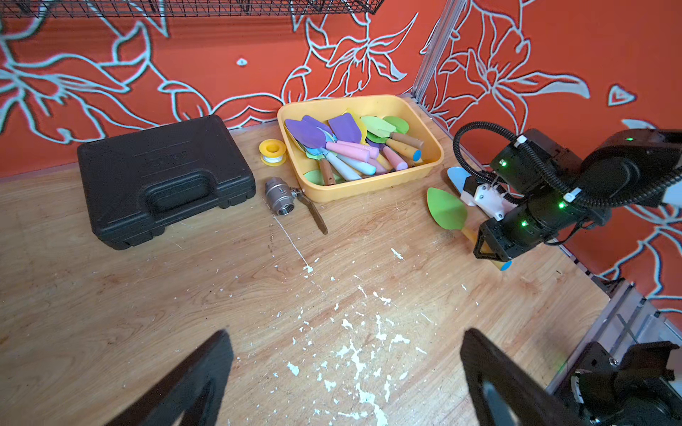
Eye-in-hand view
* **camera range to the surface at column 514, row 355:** 0.41 meters
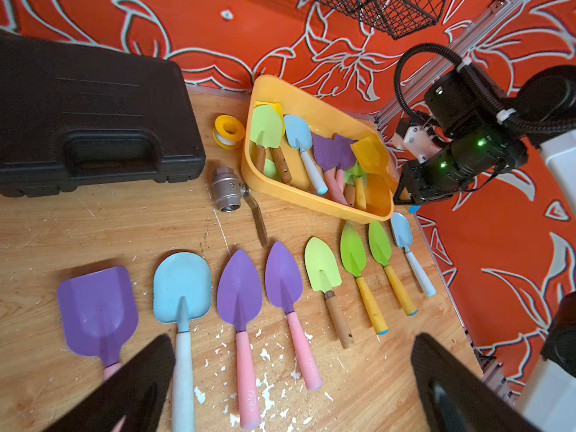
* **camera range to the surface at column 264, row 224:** 0.45 meters
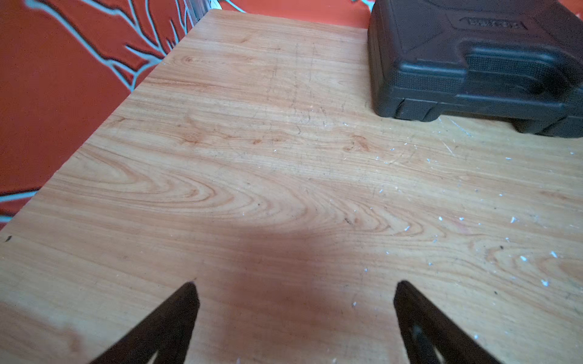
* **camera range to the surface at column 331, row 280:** 0.15 meters
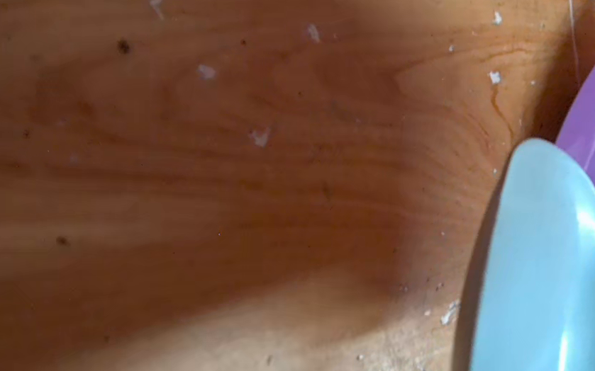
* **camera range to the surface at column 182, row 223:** 0.12 meters
